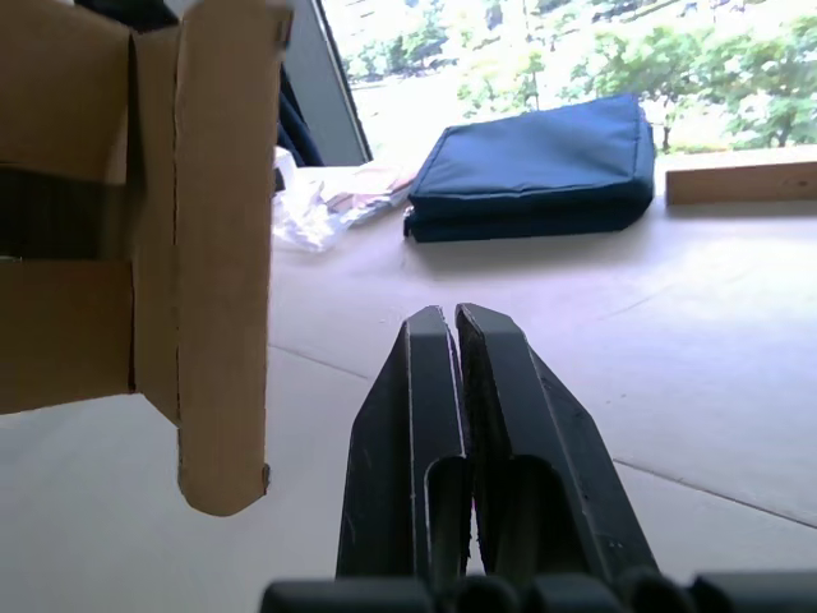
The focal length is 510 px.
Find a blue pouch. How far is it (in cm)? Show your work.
Pixel: (536, 173)
Edges: (416, 177), (653, 160)
Span in the image = √((653 - 416)² + (177 - 160)²) = 238 px
Real span ≈ 21.0 cm
Depth = focal length × real span / span in the image = 510 × 21.0 / 238 = 45.0 cm
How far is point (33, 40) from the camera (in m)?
0.114
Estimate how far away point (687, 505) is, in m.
0.222
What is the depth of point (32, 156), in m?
0.120
